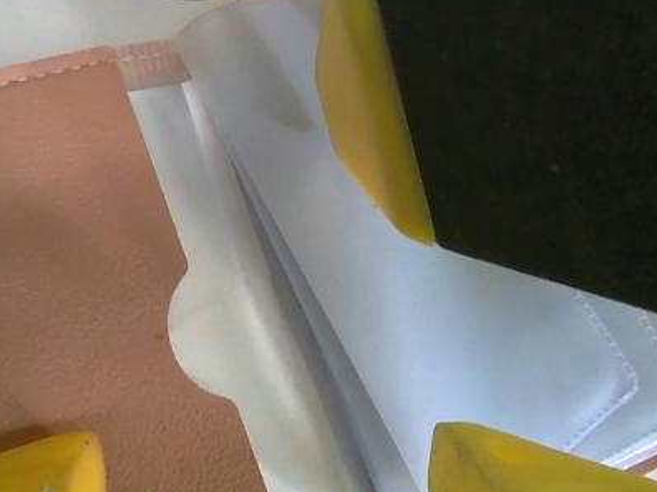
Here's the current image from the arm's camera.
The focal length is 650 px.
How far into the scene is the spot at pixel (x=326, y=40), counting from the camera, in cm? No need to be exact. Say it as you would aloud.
eight centimetres
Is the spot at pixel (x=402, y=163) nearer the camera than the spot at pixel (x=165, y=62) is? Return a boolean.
true
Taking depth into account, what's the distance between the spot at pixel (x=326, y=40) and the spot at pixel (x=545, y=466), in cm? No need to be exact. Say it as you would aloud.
six centimetres
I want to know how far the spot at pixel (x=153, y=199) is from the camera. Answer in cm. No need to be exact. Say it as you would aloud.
eleven centimetres
